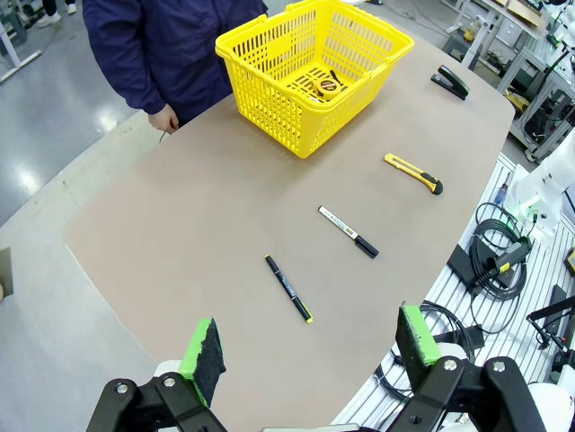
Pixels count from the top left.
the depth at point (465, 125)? ~76.4 centimeters.
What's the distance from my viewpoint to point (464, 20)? ~273.6 centimeters.
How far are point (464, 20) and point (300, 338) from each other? ~380.8 centimeters.
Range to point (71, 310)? ~124.9 centimeters.
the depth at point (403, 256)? ~57.9 centimeters.
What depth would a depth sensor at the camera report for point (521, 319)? ~69.1 centimeters.
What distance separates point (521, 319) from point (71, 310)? ~174.8 centimeters.
